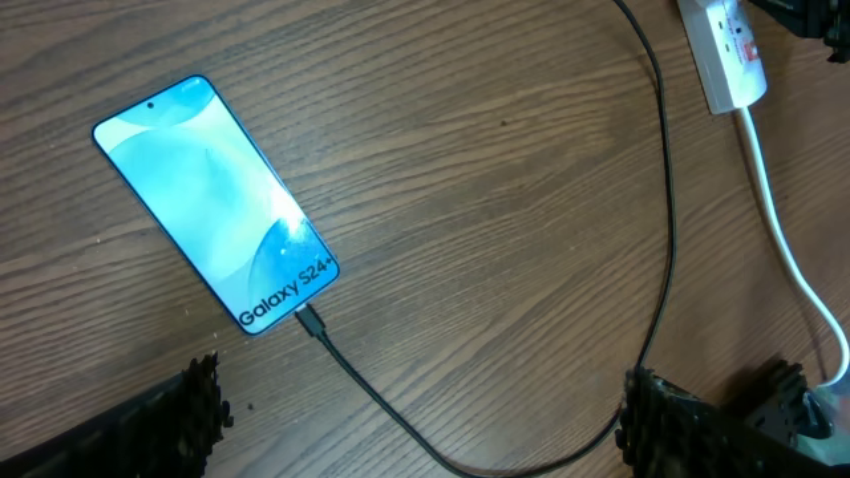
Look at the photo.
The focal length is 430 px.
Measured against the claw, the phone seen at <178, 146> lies left.
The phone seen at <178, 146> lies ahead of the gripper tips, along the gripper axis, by 19.0 cm.
